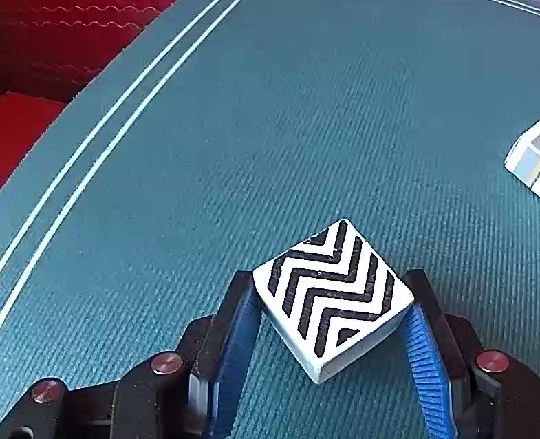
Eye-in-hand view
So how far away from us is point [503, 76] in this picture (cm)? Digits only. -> 22.1
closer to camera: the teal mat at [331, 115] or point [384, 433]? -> point [384, 433]
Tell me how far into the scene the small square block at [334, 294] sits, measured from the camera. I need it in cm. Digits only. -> 10.4
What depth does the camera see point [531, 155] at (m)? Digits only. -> 0.160
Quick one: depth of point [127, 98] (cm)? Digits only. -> 20.7
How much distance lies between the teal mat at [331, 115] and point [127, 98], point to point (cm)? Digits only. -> 10.6
